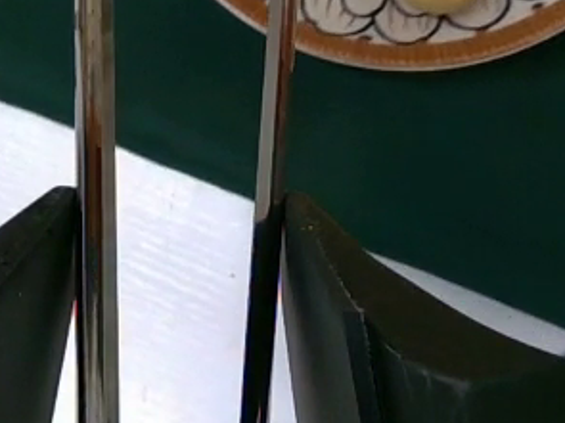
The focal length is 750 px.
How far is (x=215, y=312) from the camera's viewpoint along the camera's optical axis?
322 millimetres

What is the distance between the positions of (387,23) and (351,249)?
0.188 metres

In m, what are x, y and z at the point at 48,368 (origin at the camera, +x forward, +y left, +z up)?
(0.123, 0.038, -0.025)

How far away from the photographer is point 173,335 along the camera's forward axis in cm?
32.5

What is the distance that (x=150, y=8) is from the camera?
0.307 metres

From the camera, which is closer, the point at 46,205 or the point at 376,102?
the point at 46,205

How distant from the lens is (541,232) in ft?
0.981

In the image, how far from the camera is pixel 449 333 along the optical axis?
8.3cm

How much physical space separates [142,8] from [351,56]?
9.6 centimetres

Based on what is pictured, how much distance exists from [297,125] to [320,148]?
0.043ft

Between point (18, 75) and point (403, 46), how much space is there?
164 mm

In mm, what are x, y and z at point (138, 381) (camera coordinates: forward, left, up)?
(328, 62, -72)

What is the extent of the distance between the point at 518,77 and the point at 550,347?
10.5 centimetres

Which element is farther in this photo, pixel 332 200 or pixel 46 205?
pixel 332 200

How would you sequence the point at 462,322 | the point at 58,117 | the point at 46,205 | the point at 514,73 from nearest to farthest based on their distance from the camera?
1. the point at 462,322
2. the point at 46,205
3. the point at 514,73
4. the point at 58,117

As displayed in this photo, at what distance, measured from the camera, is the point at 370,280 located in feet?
0.329

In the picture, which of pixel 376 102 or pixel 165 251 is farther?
pixel 165 251

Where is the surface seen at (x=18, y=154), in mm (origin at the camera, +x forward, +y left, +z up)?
(325, 118, 25)

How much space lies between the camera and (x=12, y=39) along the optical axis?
1.028 feet

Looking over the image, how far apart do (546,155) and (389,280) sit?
0.216m

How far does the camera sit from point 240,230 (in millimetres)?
318

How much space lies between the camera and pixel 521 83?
0.971 feet

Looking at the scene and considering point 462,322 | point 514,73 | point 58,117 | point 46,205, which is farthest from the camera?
point 58,117
